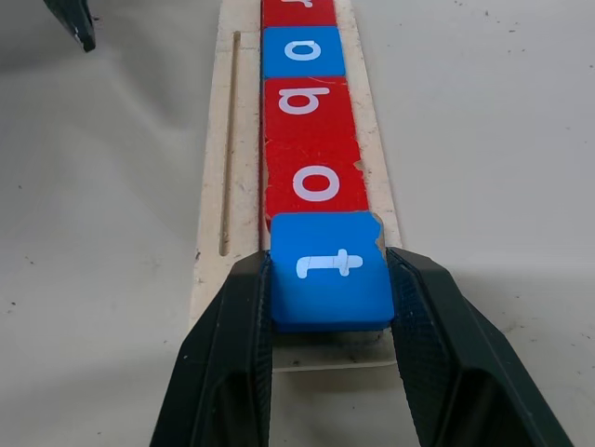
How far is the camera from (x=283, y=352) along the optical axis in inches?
3.76

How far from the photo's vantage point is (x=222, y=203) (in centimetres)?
11.6

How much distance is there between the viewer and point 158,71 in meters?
0.154

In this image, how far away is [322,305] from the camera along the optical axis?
8.5 cm

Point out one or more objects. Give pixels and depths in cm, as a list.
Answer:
- tray (223, 168): 12.3 cm

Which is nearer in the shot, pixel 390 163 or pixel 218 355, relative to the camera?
pixel 218 355

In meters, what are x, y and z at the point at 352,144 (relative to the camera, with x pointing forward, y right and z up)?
(0.120, 0.019, 0.026)

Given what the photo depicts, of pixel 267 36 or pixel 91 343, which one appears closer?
pixel 91 343

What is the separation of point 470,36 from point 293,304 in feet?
0.491

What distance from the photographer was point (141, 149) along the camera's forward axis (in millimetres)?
133

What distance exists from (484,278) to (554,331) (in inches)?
0.85

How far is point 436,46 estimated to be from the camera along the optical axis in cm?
15.8

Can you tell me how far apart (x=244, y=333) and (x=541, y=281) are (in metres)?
0.091

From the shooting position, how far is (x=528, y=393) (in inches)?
2.18

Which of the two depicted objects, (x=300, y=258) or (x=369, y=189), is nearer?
(x=300, y=258)

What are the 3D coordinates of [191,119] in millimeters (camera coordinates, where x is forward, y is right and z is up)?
(140, -39, 40)

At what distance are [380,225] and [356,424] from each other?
49 mm

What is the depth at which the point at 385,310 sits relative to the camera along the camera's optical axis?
0.277ft
